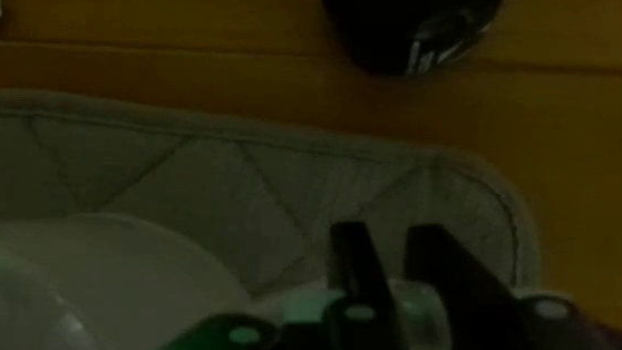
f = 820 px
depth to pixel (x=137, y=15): 28.3 cm.
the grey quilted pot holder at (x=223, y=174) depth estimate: 27.0 cm.
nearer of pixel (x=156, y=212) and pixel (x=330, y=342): Pixel (x=330, y=342).
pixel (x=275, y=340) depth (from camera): 12.0 cm.
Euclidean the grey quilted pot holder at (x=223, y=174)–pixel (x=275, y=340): 15.4 cm.
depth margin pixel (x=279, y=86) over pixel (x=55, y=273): 13.4 cm.
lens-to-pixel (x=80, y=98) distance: 27.4 cm.
